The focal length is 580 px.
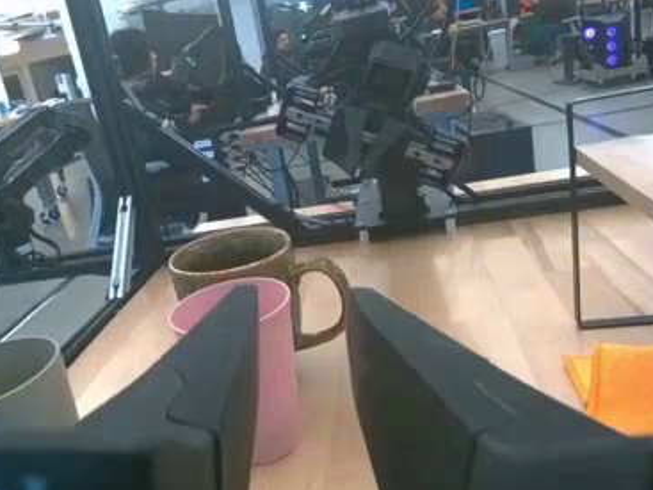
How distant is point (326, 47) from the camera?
61.2 cm

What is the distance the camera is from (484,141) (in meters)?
2.219

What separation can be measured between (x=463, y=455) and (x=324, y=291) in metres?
0.579

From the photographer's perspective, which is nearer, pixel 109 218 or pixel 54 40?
pixel 109 218

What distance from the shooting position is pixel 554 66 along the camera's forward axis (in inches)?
185.87

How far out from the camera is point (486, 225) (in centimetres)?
74.9

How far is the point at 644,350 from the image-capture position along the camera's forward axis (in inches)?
15.25

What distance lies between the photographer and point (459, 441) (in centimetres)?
6.6

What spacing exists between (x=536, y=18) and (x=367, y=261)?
4.526 metres

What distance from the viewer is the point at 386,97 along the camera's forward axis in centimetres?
58.1

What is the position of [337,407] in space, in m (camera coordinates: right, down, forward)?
(0.007, 0.122, 0.446)

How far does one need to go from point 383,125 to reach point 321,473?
1.103 ft

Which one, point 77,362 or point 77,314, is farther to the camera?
point 77,314

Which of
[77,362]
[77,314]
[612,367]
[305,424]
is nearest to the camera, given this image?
[612,367]

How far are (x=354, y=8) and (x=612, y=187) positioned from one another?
0.363 meters

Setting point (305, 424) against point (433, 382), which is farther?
point (305, 424)

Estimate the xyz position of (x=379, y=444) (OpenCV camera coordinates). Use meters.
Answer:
(0.008, 0.030, 0.090)

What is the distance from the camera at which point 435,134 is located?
59.5 centimetres

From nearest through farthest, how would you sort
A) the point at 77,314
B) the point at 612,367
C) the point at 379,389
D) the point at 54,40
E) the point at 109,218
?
the point at 379,389 < the point at 612,367 < the point at 77,314 < the point at 109,218 < the point at 54,40

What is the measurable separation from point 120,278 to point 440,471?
0.727 m

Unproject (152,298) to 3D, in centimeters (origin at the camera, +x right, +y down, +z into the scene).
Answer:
(-22.2, 6.8, 71.9)

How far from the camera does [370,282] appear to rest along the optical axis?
64.7 cm

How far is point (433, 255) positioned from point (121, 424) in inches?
25.32
